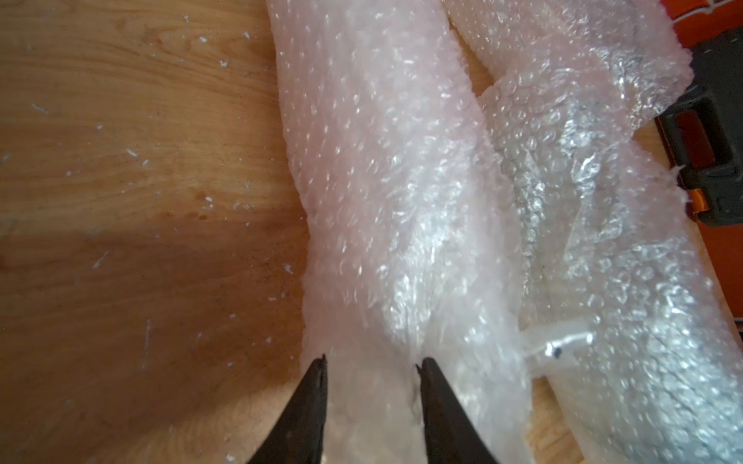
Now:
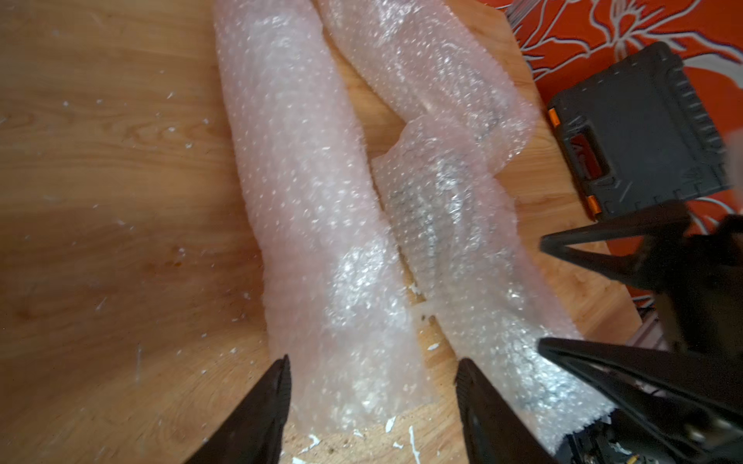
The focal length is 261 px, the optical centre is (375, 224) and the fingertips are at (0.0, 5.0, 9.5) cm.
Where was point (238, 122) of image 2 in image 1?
[281, 26]
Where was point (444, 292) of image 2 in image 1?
[545, 291]
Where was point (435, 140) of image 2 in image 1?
[569, 72]
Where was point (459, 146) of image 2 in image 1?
[601, 85]
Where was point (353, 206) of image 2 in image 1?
[444, 161]
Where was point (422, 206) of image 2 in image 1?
[530, 170]
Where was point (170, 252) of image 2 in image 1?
[194, 200]
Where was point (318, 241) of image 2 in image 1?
[387, 210]
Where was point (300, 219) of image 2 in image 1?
[363, 174]
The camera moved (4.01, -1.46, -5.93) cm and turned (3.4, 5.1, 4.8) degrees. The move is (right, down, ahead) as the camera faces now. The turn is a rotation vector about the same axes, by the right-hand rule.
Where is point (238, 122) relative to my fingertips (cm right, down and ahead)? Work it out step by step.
Same point in image 1: (281, 26)
Lens distortion: small
Corrected for the turn = (281, 26) rotated by (-3.4, -5.1, -4.8) degrees = (243, 52)
Parallax in y = 52 - 122 = -70 px
Pixels from centre = 52 - 224 = -172 px
Depth = (focal length · move down - pixels from centre · move ahead) / parallax = (261 · (-1.46) - (-172) · (-5.93)) / (-70) = (-381.06 - 1019.96) / (-70) = -1401.02 / (-70) = 20.0 cm
Right of the camera ≈ -10.6 cm
Down from the camera ≈ -7.4 cm
From the fingertips = (right, down, depth) - fingertips = (-10.6, -7.4, 20.0) - (0.0, 5.0, 9.5) = (-10.6, -12.4, 10.5) cm
Is that point where the fingertips would close? no
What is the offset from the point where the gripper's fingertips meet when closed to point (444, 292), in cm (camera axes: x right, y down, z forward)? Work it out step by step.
Same point in image 1: (545, 291)
Lens distortion: small
Corrected for the turn = (545, 291) rotated by (-3.4, -5.1, -4.8) degrees = (521, 291)
Parallax in x = 521 - 444 = 77 px
Pixels from centre = 521 - 375 = 146 px
Depth = (focal length · move right - pixels from centre · move ahead) / parallax = (261 · 4.01 - 146 · (-5.93)) / 77 = (1046.61 - (-865.78)) / 77 = 1912.39 / 77 = 24.8 cm
Right of the camera ≈ 6.5 cm
Down from the camera ≈ 6.0 cm
From the fingertips = (right, down, depth) - fingertips = (6.5, 6.0, 24.8) - (0.0, 5.0, 9.5) = (6.5, 1.0, 15.3) cm
Is that point where the fingertips would close? no
